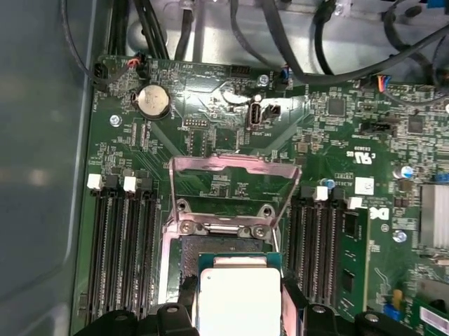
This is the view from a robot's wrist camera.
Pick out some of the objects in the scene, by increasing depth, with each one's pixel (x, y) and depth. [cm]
silver screw: [372, 318], 10.2 cm
silver screw: [318, 309], 10.9 cm
black cable: [271, 12], 13.0 cm
black cable: [68, 36], 14.3 cm
green motherboard: [349, 233], 17.1 cm
black RAM slot: [101, 201], 17.3 cm
black RAM slot: [113, 244], 17.4 cm
black RAM slot: [130, 240], 17.5 cm
black RAM slot: [148, 207], 17.6 cm
silver screw: [259, 232], 17.9 cm
silver screw: [115, 120], 18.0 cm
black cable: [393, 37], 18.3 cm
silver screw: [263, 80], 18.7 cm
silver screw: [398, 236], 18.8 cm
black cable: [153, 23], 19.4 cm
black cable: [146, 30], 19.4 cm
black cable: [323, 13], 19.9 cm
black cable: [187, 16], 20.2 cm

